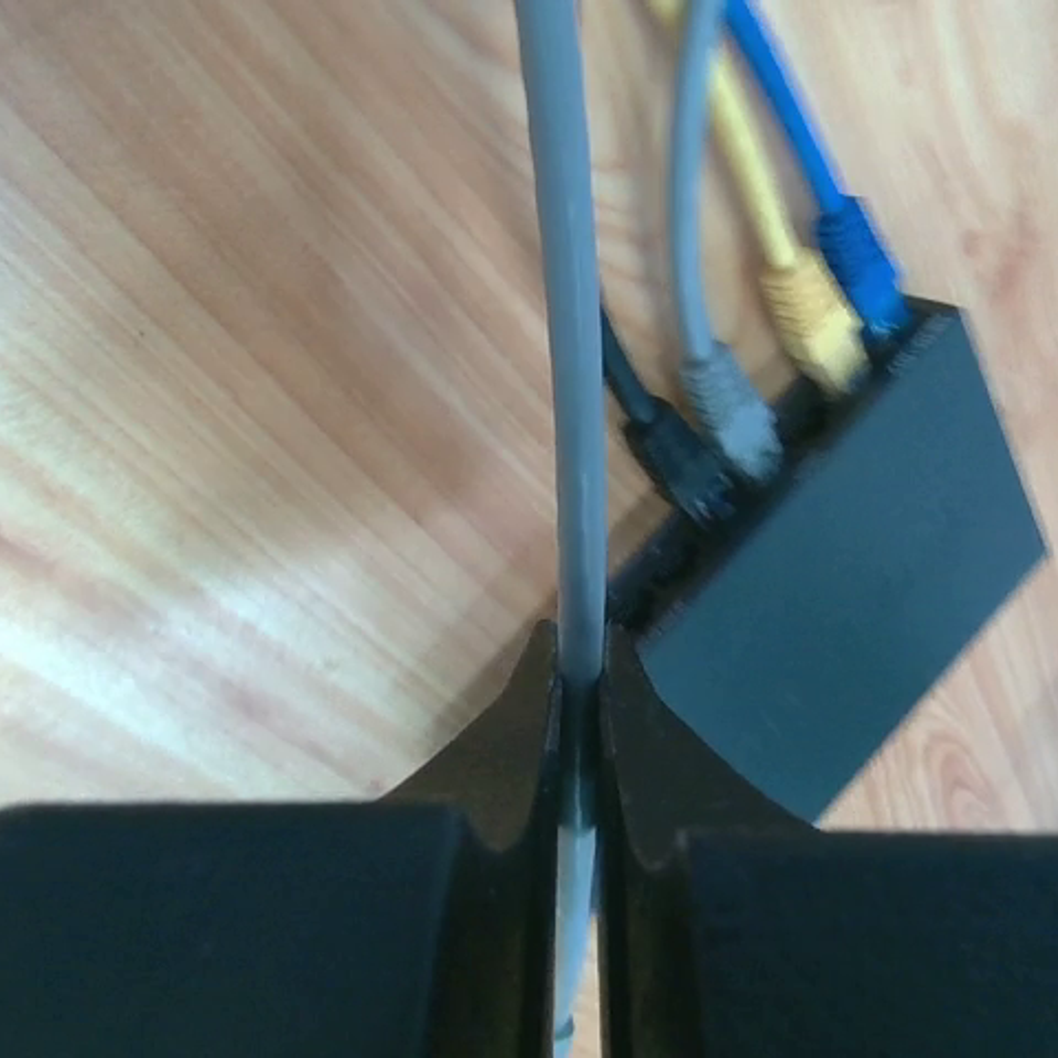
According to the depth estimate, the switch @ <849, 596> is 20.8 cm from the camera.
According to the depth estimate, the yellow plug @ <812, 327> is 18.1 cm from the camera.
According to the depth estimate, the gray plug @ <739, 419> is 18.0 cm from the camera.
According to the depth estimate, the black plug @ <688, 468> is 17.9 cm from the camera.
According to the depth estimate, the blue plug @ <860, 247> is 17.9 cm from the camera.
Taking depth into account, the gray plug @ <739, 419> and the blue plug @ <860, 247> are 4.4 cm apart.
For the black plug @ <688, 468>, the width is 1.4 cm.
